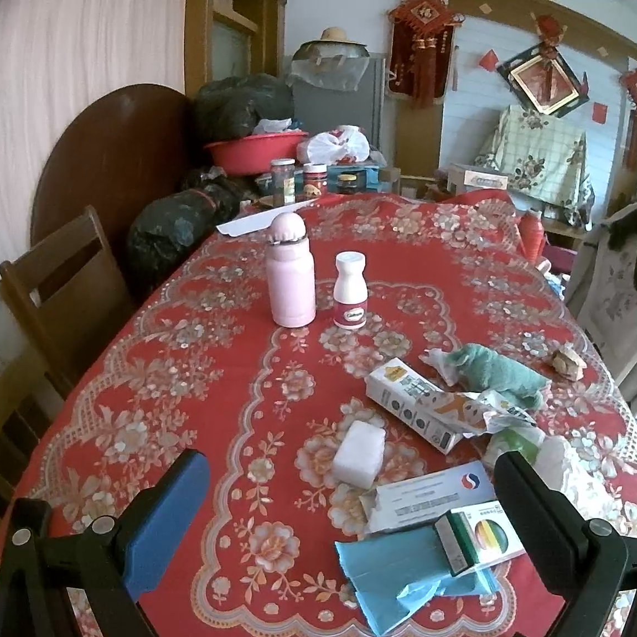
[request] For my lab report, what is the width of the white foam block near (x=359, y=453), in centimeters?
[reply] 4.4 centimeters
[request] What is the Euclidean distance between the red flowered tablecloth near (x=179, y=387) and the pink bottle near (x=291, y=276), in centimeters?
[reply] It comes to 21.3 centimeters.
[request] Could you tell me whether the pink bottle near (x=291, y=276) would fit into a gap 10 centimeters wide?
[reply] Yes.
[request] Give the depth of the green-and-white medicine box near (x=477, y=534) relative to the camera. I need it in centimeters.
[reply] Looks like 22.0 centimeters.
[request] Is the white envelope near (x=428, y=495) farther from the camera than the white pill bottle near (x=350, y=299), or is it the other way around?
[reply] I think the white pill bottle.
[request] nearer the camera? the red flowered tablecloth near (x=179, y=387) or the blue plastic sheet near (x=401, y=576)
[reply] Looks like the blue plastic sheet.
